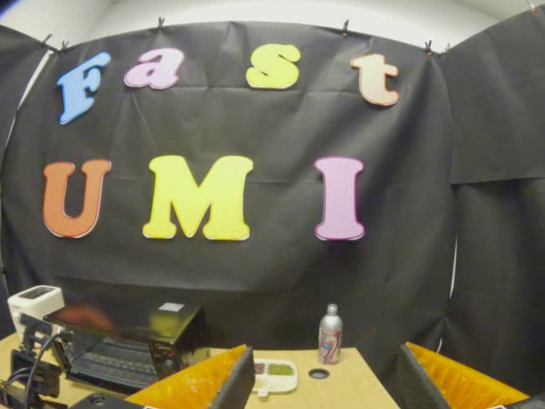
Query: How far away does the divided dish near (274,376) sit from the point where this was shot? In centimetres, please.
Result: It's roughly 58.1 centimetres from the lens.
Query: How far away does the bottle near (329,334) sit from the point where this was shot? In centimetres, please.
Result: It's roughly 66.1 centimetres from the lens.
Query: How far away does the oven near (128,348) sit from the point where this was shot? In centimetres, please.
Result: It's roughly 57.2 centimetres from the lens.
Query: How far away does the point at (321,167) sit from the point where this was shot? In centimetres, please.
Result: It's roughly 87.2 centimetres from the lens.
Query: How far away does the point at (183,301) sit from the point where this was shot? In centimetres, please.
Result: It's roughly 81.9 centimetres from the lens.
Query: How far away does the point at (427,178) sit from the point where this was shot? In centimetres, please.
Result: It's roughly 87.7 centimetres from the lens.
